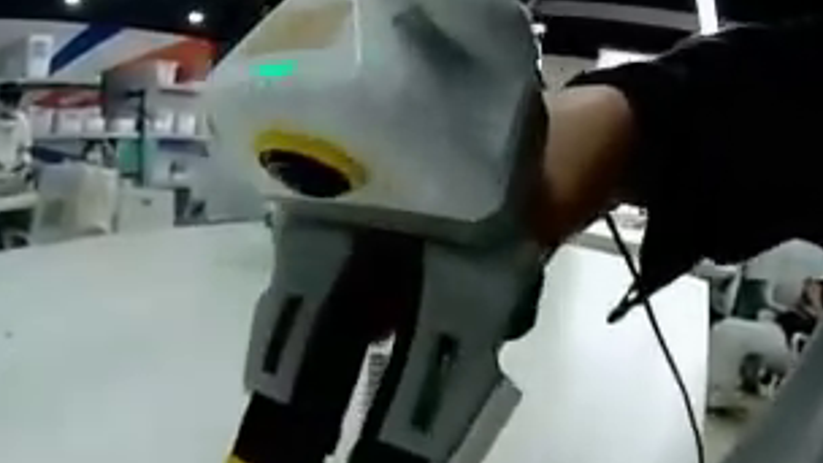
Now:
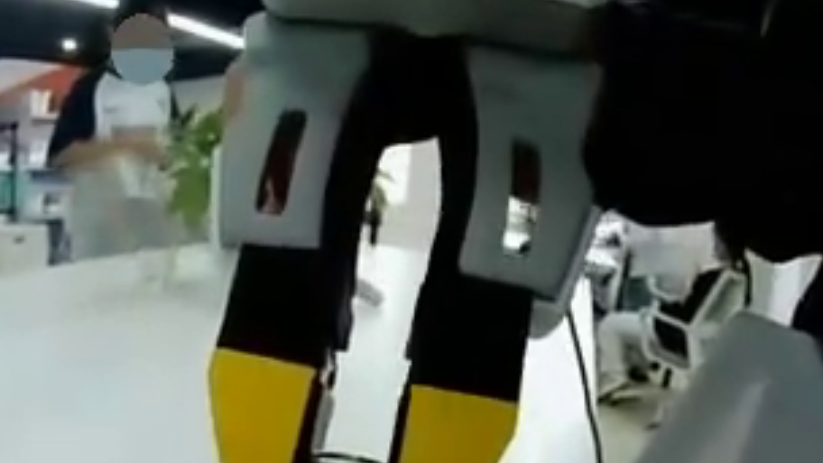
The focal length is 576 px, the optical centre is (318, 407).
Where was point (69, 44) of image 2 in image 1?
[195, 17]
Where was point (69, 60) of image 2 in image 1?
[195, 33]
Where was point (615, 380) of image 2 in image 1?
[724, 391]
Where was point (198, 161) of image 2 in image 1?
hidden
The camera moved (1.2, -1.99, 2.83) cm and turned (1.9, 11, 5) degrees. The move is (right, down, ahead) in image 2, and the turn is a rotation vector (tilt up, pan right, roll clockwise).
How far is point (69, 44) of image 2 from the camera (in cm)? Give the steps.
Match in image 1: (195, 17)
Lens distortion: too large to triangulate
Depth ≈ 393.0 cm
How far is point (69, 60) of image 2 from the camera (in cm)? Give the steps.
Match in image 1: (195, 33)
Lens distortion: too large to triangulate
Depth ≈ 398.5 cm
